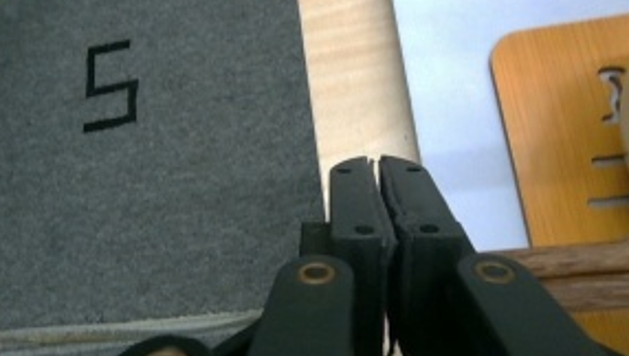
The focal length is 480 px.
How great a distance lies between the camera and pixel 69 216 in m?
0.941

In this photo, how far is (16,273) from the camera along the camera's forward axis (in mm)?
930

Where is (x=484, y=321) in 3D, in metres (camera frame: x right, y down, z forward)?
(0.022, 0.018, 0.060)

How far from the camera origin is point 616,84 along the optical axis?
6.89 inches

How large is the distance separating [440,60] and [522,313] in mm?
151

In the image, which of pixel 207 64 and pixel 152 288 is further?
pixel 207 64

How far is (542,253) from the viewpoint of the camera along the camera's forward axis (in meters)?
0.084

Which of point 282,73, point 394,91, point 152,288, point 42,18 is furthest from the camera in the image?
point 42,18

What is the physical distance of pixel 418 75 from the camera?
194 mm

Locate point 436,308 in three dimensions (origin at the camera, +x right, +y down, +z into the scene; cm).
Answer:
(2.0, 2.2, 7.9)

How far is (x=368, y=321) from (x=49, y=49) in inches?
46.67

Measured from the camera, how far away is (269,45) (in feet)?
3.163

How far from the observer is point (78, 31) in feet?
3.473

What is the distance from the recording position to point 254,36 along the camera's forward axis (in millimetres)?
977

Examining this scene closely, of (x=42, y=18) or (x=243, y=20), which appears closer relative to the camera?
(x=243, y=20)

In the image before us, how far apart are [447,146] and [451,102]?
19 millimetres

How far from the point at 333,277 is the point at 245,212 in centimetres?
82.0

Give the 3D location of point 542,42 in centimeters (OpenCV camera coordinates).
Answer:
(9.1, -5.4, 18.5)

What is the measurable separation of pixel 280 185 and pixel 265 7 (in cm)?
38.9

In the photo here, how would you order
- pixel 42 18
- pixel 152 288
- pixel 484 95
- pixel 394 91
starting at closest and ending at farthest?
pixel 484 95 < pixel 394 91 < pixel 152 288 < pixel 42 18

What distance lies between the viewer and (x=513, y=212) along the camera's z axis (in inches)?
6.83

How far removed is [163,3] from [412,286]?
1096 millimetres

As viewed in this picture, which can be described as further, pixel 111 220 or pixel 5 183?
pixel 5 183
